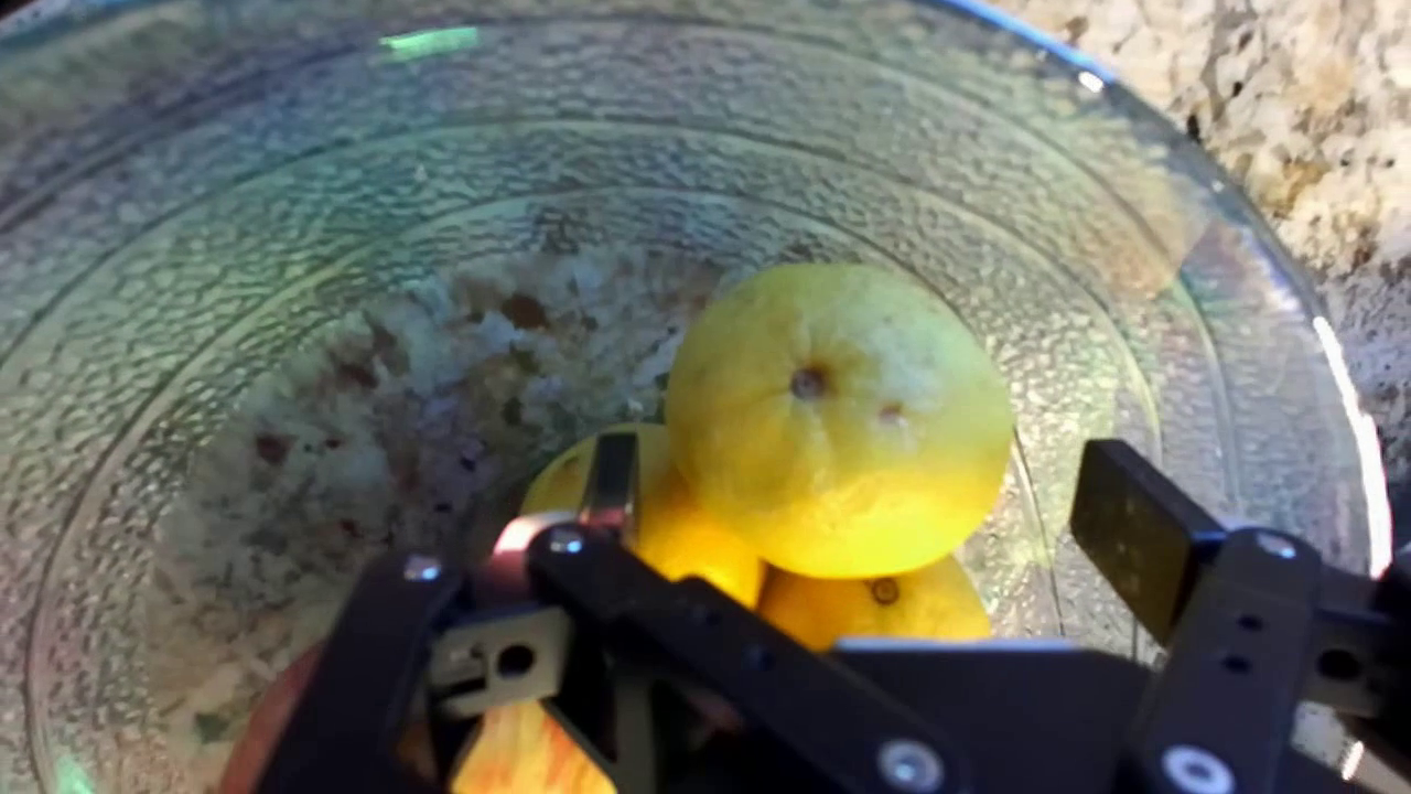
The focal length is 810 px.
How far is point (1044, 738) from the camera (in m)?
0.083
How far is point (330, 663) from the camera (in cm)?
9.0
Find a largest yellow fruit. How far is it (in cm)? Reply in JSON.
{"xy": [840, 417], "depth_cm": 13.1}
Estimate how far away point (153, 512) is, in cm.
17.4
